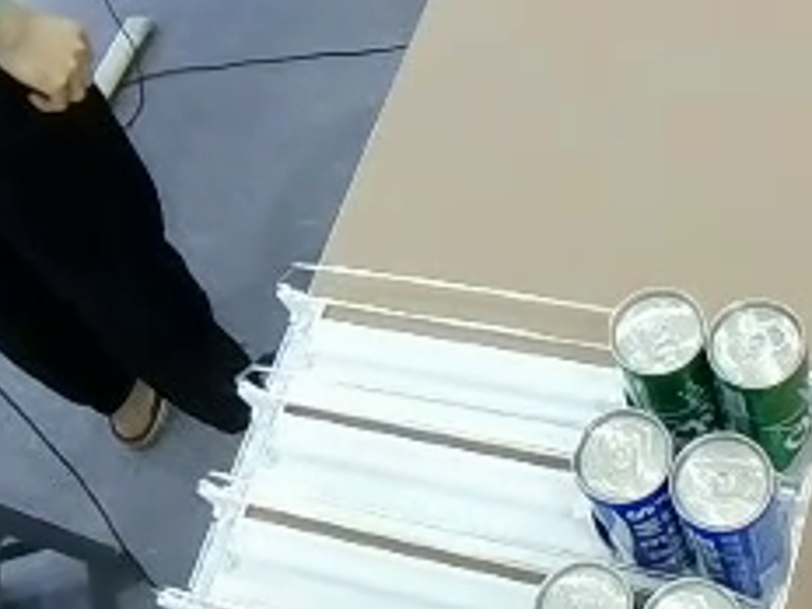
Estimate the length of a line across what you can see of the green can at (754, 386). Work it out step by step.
Actual span ~ 4.3 cm
Edge pixels: (723, 390), (806, 382)
Apparent span = sqrt((806 - 723)**2 + (390 - 382)**2) = 83 px
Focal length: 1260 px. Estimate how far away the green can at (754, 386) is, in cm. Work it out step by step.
Distance from the camera = focal length * actual span / apparent span = 1260 * 4.3 / 83 = 65.3 cm
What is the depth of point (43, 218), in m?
1.264
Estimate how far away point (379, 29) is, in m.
2.206
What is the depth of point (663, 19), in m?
0.916
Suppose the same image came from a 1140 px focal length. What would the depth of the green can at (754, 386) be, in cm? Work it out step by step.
Distance from the camera = focal length * actual span / apparent span = 1140 * 4.3 / 83 = 59.1 cm
